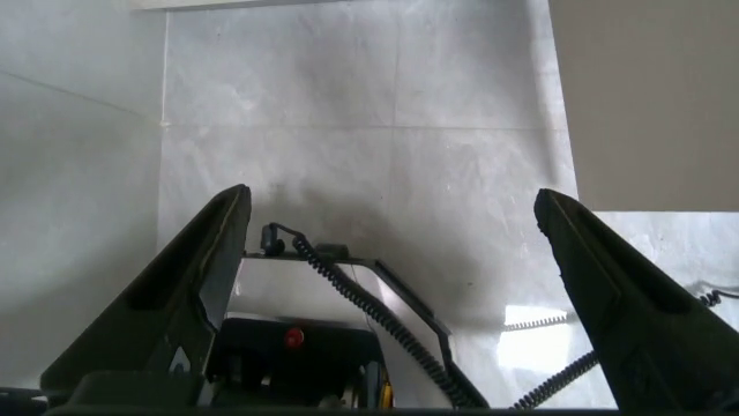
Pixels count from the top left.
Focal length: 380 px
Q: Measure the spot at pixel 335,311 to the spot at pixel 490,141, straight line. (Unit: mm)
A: approx. 438 millimetres
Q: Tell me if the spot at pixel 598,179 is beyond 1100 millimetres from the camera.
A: no
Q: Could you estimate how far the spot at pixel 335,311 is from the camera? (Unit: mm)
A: approx. 539 millimetres
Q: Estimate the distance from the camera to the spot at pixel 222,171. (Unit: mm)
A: approx. 858 millimetres
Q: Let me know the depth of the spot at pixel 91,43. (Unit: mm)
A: approx. 705 millimetres
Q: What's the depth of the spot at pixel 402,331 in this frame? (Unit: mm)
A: approx. 510 millimetres
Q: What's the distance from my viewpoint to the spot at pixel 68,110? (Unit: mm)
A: approx. 674 millimetres
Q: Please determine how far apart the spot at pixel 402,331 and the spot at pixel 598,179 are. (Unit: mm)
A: approx. 326 millimetres
